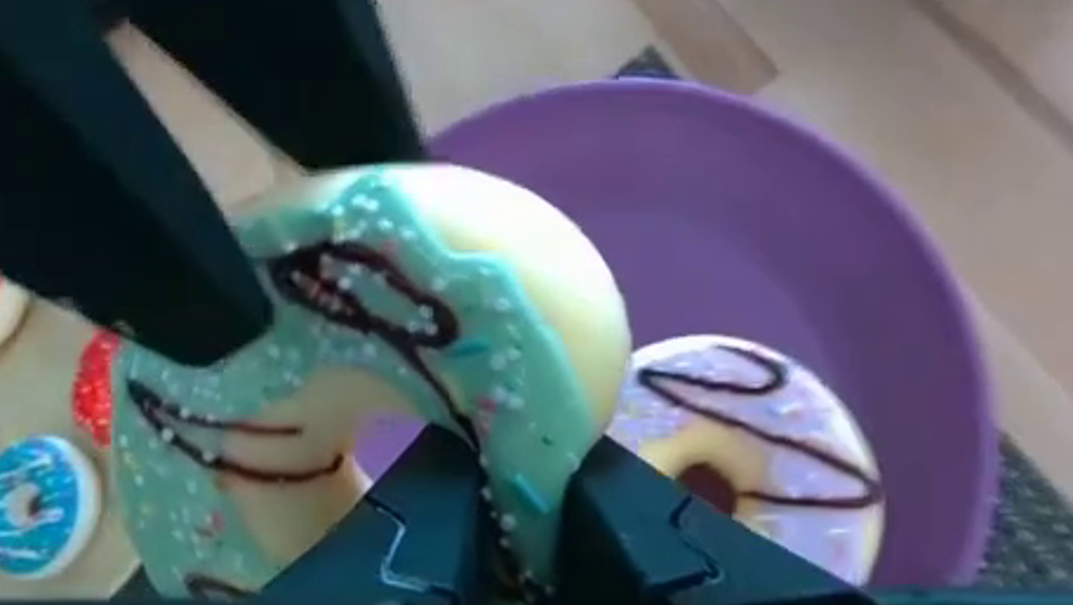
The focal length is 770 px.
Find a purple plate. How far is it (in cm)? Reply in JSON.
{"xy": [765, 248], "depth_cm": 22.5}
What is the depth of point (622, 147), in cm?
24.2
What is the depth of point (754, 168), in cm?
22.5
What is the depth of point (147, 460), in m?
0.100
